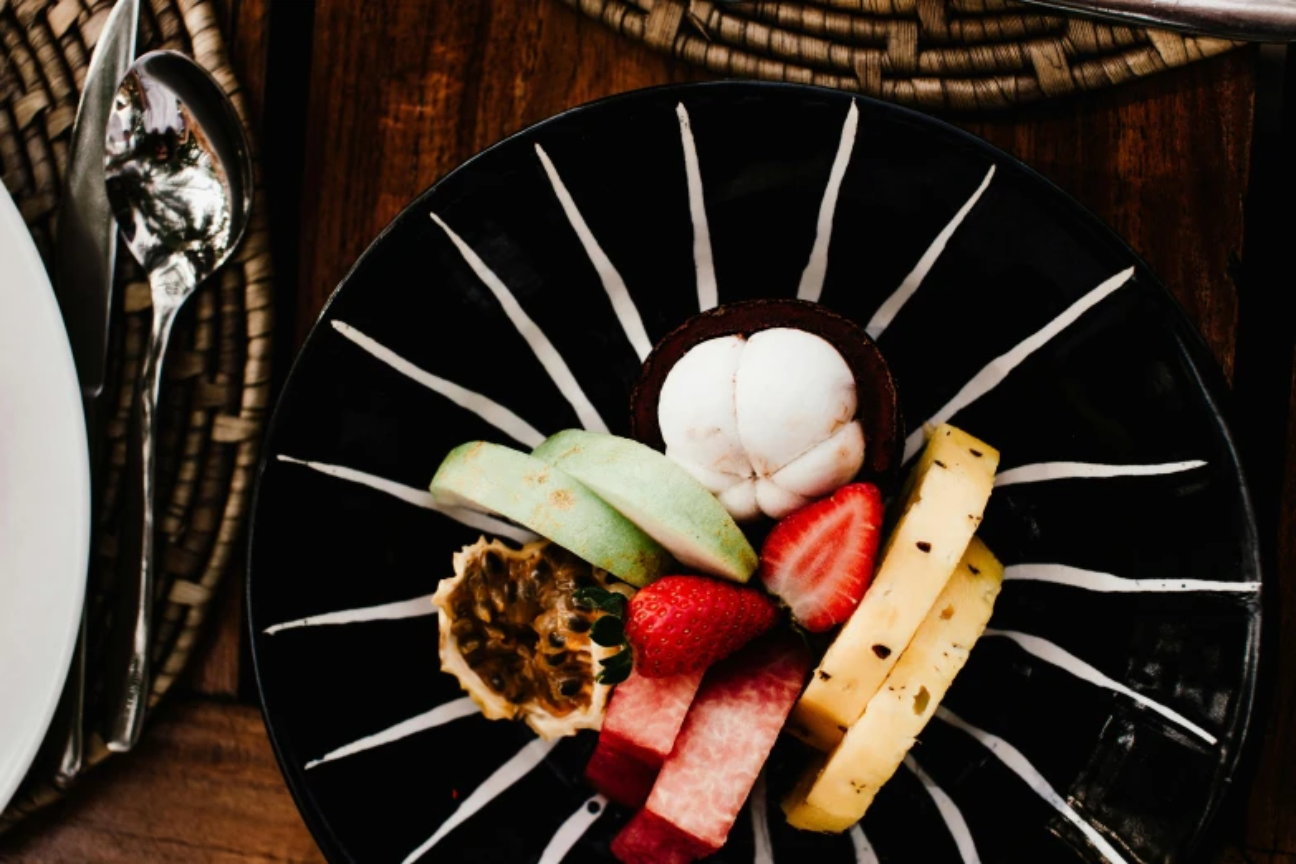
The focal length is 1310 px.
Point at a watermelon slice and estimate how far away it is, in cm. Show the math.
Location: (729, 739)
Edges: (679, 830), (785, 634)
Span in pixels = √((785 - 679)² + (830 - 634)²) = 223 px
Physical span ≈ 5.7 cm
Distance = focal length × physical span / span in pixels = 1310 × 5.7 / 223 = 33.5 cm
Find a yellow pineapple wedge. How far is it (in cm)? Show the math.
Location: (901, 583)
Edges: (811, 745), (977, 441)
Span in pixels = √((977 - 811)² + (745 - 441)²) = 346 px
Physical span ≈ 8.5 cm
Distance = focal length × physical span / span in pixels = 1310 × 8.5 / 346 = 32.2 cm
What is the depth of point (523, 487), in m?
0.338
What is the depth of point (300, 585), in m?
0.350
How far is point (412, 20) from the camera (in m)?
0.366
